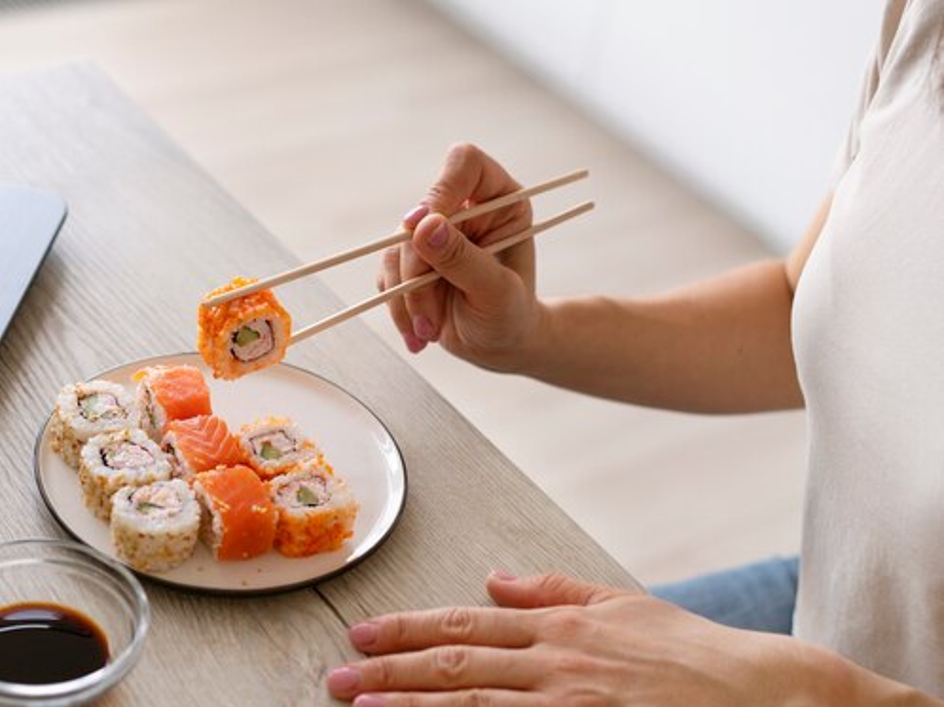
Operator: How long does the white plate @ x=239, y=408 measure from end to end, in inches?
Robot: 7 inches
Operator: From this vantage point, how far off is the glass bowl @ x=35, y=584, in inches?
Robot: 39 inches
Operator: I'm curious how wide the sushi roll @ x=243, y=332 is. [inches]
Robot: 2 inches
